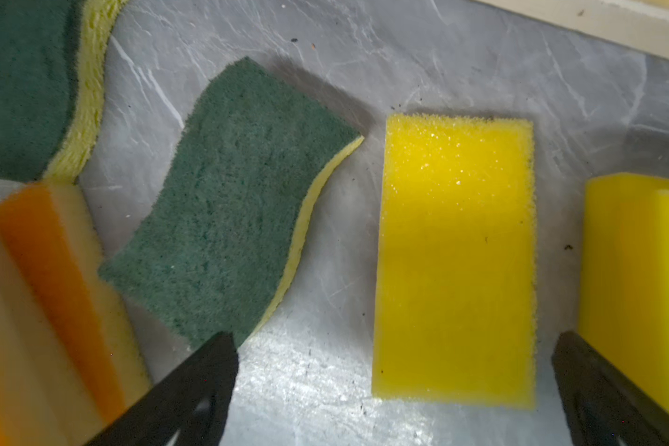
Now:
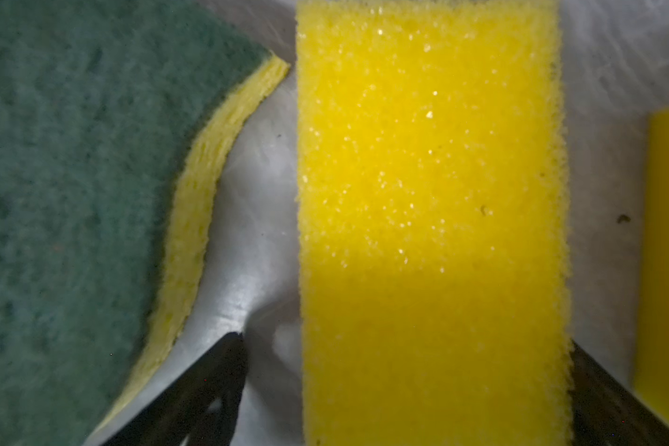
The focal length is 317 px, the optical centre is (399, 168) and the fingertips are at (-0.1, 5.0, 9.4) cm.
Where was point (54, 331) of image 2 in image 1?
[229, 281]
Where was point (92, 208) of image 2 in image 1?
[259, 213]
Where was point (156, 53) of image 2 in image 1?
[301, 131]
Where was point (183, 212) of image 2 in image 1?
[301, 220]
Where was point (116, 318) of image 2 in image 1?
[267, 275]
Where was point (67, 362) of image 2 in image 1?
[235, 299]
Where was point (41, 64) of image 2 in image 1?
[240, 133]
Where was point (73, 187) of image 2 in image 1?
[250, 200]
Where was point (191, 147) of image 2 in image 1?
[312, 183]
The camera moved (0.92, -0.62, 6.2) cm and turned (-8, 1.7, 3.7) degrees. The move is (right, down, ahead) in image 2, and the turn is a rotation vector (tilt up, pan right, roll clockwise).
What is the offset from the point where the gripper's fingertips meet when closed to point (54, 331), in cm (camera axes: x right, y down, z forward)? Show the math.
Match in image 1: (229, 281)
Lens distortion: small
Corrected for the turn = (229, 281) rotated by (8, -1.7, -3.7) degrees = (230, 245)
Parallax in x = 230 − 54 = 176 px
Pixels from centre = 230 − 399 = -169 px
Depth = (focal length × move right − pixels from centre × move ahead) ÷ parallax = (317 × 0.92 − (-169) × 6.2) ÷ 176 = (291.64 − (-1047.8)) ÷ 176 = 1339.44 ÷ 176 = 7.6 cm
Right of the camera ≈ -8.3 cm
Down from the camera ≈ 3.7 cm
From the fingertips = (right, down, depth) − fingertips = (-8.3, 3.7, 7.6) − (-0.1, 5.0, 9.4) = (-8.2, -1.3, -1.8) cm
Between the fingers? no
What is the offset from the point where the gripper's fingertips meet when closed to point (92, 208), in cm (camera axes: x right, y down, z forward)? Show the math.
Match in image 1: (259, 213)
Lens distortion: small
Corrected for the turn = (259, 213) rotated by (8, -1.7, -3.7) degrees = (251, 178)
Parallax in x = 251 − 92 = 159 px
Pixels from centre = 251 − 399 = -148 px
Depth = (focal length × move right − pixels from centre × move ahead) ÷ parallax = (317 × 0.92 − (-148) × 6.2) ÷ 159 = (291.64 − (-917.6)) ÷ 159 = 1209.24 ÷ 159 = 7.6 cm
Right of the camera = (x − centre x) × depth ÷ focal length = (92 − 399) × 7.6 ÷ 317 = -7.4 cm
Down from the camera = (y − centre y) × depth ÷ focal length = (208 − 168) × 7.6 ÷ 317 = 1.0 cm
From the fingertips = (right, down, depth) − fingertips = (-7.4, 1.0, 7.6) − (-0.1, 5.0, 9.4) = (-7.3, -4.0, -1.8) cm
Between the fingers? no
